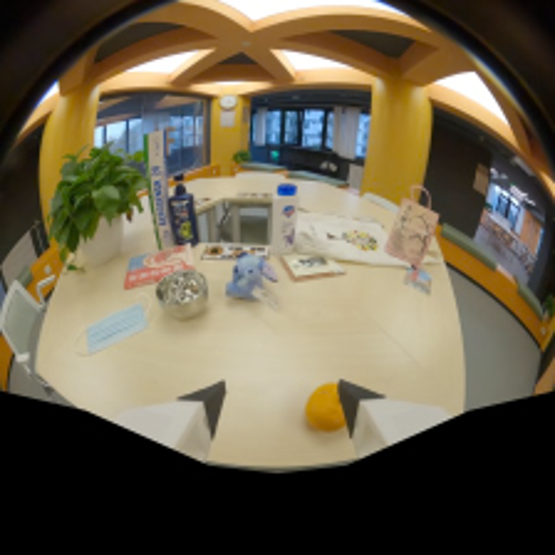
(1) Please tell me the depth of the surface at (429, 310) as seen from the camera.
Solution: 47.5 cm
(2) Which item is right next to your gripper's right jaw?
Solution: An orange fruit is next to the right jaw.
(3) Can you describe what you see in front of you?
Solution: I see a pale wooden table in a room with yellow pillars, holding a leafy potted plant, a metal bowl, a face mask, a plush toy, some bottles, a paper bag and an orange fruit near my gripper.
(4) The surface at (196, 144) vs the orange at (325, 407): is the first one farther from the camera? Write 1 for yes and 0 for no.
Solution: 1
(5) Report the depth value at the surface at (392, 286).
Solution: 55.4 cm
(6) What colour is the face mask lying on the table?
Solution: The face mask is light blue.
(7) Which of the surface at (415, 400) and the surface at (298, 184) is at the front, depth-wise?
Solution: the surface at (415, 400)
